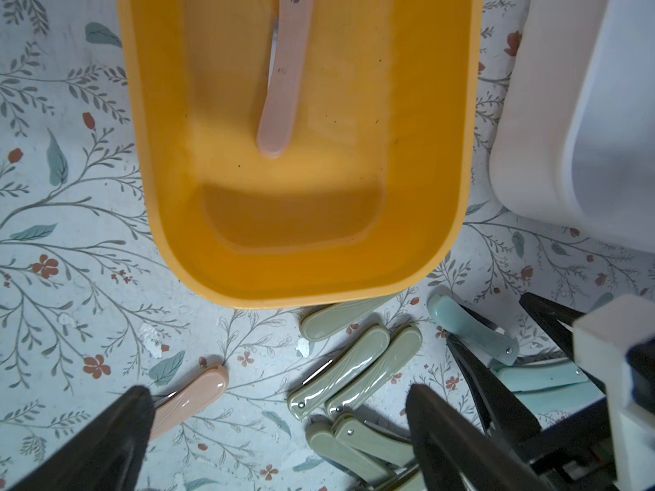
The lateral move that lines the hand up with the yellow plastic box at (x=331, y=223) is 32 millimeters to the right.
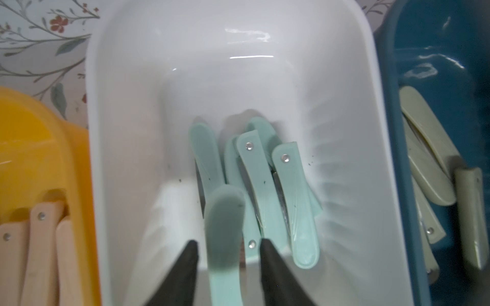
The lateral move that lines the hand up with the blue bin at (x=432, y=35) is 164 millimeters to the right.
